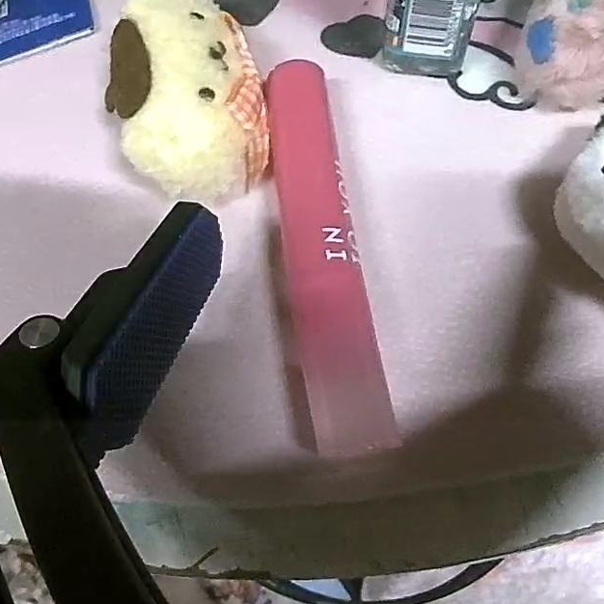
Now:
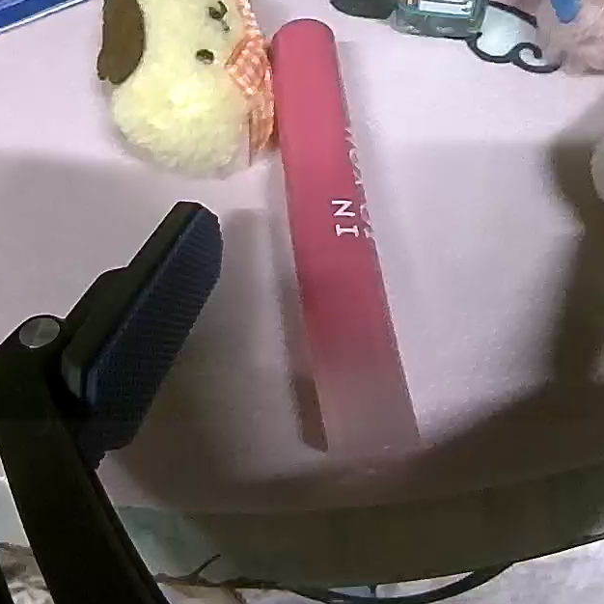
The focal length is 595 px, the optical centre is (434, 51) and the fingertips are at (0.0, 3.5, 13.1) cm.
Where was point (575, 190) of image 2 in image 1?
[542, 225]
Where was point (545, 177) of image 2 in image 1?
[517, 208]
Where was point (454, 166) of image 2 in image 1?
[434, 197]
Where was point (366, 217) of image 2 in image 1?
[353, 243]
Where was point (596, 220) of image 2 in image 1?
[561, 253]
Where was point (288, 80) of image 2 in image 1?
[282, 116]
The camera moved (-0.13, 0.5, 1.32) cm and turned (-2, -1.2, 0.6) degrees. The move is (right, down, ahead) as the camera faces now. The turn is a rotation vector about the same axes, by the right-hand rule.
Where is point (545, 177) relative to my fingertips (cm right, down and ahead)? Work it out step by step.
Match in image 1: (517, 208)
Lens distortion: small
Without the rotation = (517, 208) rotated by (2, 1.2, -0.6) degrees = (531, 186)
Shift in x = 531 − 545 = -14 px
Pixels from centre = 531 − 434 = 97 px
Depth = (focal length × move right − pixels from centre × move ahead) ÷ shift = (595 × (-0.13) − 97 × 1.32) ÷ (-14) = (-77.35 − 128.04) ÷ (-14) = -205.39 ÷ (-14) = 14.7 cm
Right of the camera = (x − centre x) × depth ÷ focal length = (545 − 434) × 14.7 ÷ 595 = 2.7 cm
Down from the camera = (y − centre y) × depth ÷ focal length = (177 − 51) × 14.7 ÷ 595 = 3.1 cm
Offset = (right, down, depth) − fingertips = (2.7, 3.1, 14.7) − (0.0, 3.5, 13.1) = (2.7, -0.4, 1.6) cm
Would closing now pinch that exact spot? no
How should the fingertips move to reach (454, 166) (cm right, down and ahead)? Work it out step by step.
Match in image 1: (434, 197)
Lens distortion: small
Without the rotation = (434, 197) rotated by (2, 1.2, -0.6) degrees = (448, 175)
Shift in y = 175 − 166 = 9 px, too small to triangulate
Depth ≈ 14.4 cm
Right of the camera = (x − centre x) × depth ÷ focal length = (454 − 434) × 14.4 ÷ 595 = 0.5 cm
Down from the camera = (y − centre y) × depth ÷ focal length = (166 − 51) × 14.4 ÷ 595 = 2.8 cm
Offset = (right, down, depth) − fingertips = (0.5, 2.8, 14.4) − (0.0, 3.5, 13.1) = (0.5, -0.7, 1.3) cm
Would closing now pinch that exact spot? maybe
